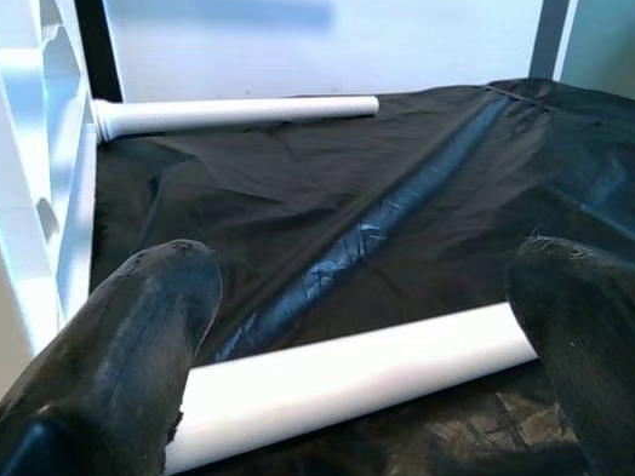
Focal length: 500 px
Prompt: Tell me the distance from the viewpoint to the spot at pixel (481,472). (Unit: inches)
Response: 7.8 inches.

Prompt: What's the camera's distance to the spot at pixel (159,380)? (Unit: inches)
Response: I'd estimate 2.8 inches.

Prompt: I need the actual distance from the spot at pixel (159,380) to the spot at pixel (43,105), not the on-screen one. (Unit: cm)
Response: ~21.8 centimeters

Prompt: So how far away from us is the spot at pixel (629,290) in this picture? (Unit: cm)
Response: 6.8 centimeters or so.

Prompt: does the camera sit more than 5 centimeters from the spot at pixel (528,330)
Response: Yep.

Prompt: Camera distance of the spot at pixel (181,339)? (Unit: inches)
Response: It's roughly 3.2 inches from the lens.

